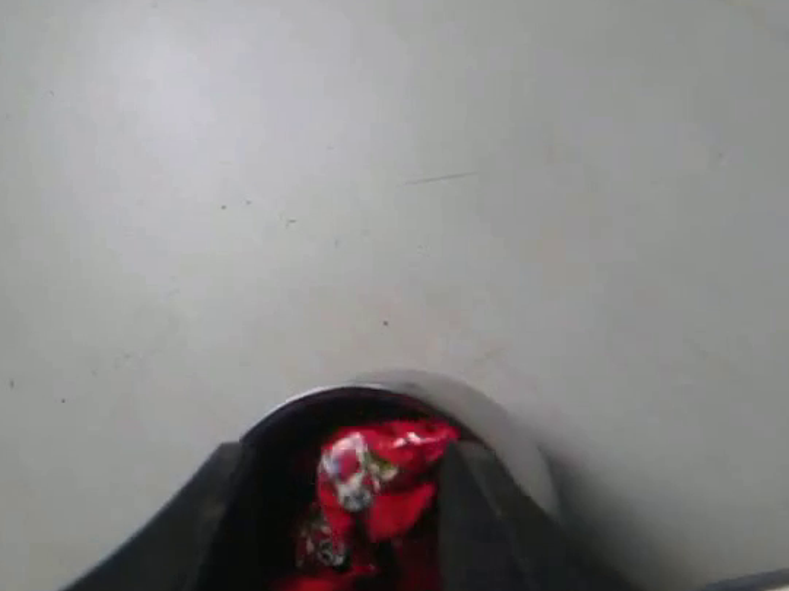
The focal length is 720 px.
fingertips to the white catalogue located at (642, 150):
Not in view.
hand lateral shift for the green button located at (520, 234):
Green button not visible.
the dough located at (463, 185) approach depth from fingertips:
Not in this picture.
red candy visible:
Y.
